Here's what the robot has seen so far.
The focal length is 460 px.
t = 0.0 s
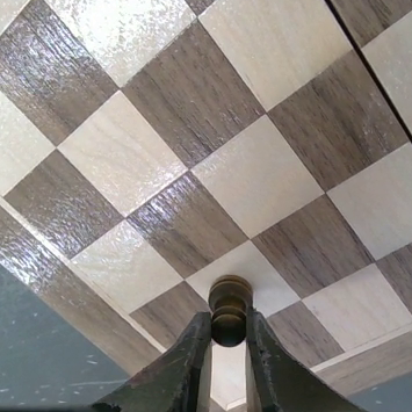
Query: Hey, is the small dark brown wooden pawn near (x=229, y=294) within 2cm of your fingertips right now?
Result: Yes
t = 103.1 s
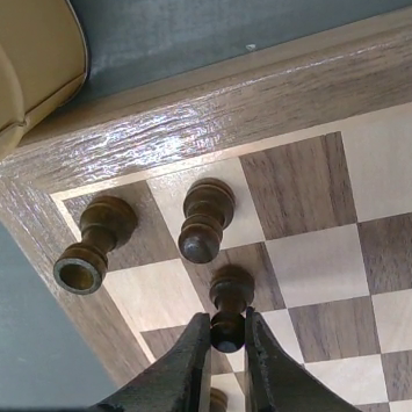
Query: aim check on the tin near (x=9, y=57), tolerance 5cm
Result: No
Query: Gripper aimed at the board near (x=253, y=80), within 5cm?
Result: No
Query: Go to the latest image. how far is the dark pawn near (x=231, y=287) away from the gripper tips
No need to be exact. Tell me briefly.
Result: Looks like 1cm.
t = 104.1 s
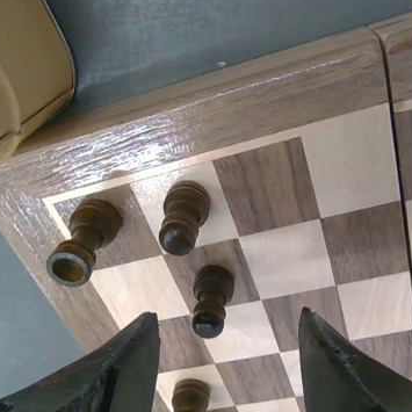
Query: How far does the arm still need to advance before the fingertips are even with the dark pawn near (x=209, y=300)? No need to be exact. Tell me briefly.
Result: Still 1cm.
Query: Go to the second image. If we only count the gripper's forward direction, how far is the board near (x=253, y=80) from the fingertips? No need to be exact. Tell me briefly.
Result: Roughly 3cm.
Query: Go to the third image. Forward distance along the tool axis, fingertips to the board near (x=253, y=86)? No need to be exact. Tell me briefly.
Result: 5cm.
